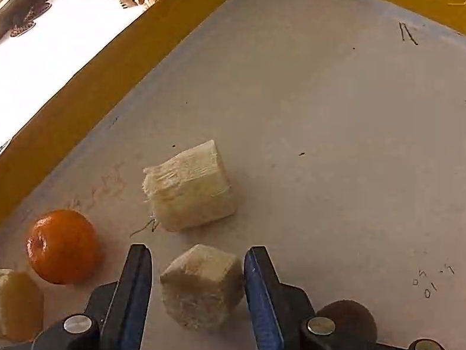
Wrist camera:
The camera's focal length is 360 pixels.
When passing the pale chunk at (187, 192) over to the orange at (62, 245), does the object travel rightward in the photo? no
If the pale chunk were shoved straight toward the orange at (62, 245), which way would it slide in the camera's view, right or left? left
